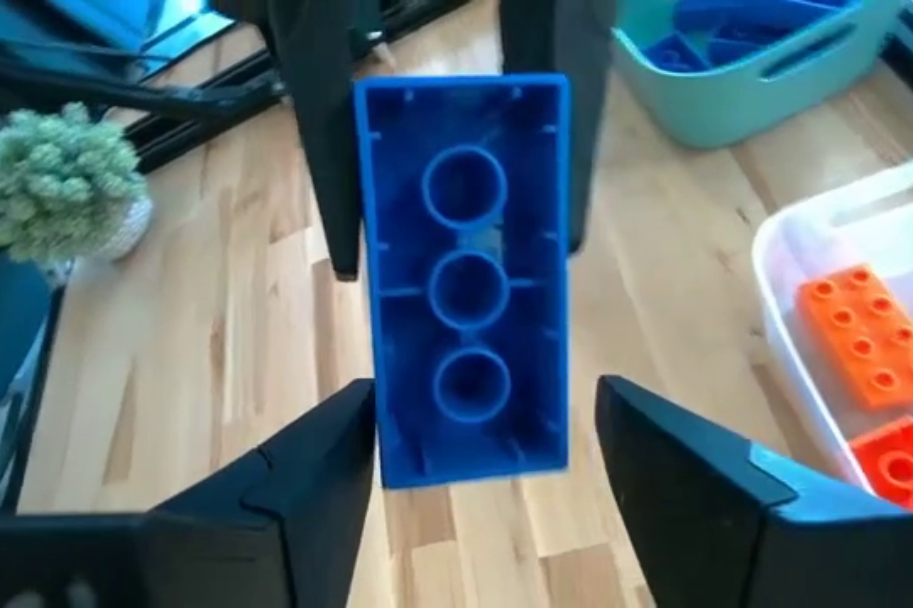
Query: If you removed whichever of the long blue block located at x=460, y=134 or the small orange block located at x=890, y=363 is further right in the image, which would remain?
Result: The long blue block.
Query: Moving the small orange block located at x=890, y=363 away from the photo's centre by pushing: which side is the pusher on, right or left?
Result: Left.
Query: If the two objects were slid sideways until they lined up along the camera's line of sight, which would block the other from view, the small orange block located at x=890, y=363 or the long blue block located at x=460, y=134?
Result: The long blue block.
